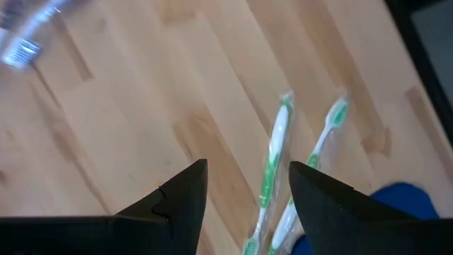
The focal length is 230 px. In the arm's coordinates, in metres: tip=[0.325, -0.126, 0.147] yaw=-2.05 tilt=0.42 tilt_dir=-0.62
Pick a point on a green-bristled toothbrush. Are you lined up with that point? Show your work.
Green-bristled toothbrush: pixel (277, 130)
Spot straight below the gripper: (230, 156)
Error right in the picture ≈ 0.050 m
Error up in the picture ≈ 0.027 m
Picture right, in the arm's axes = (cos(yaw), sin(yaw)) = (cos(-2.05), sin(-2.05)) = (-0.461, -0.887)
Picture up, in the arm's axes = (-sin(yaw), cos(yaw)) = (0.887, -0.461)
Move = error right × picture right + error up × picture up = 0.050 × (-0.461, -0.887) + 0.027 × (0.887, -0.461) = (0.001, -0.057) m
New position = tip + move = (0.325, -0.126) + (0.001, -0.057) = (0.326, -0.183) m
Length of the move = √(0.001² + (-0.057)²) = 0.057 m
Lined up (within 0.02 m)? 0.057 ≥ 0.02, so no
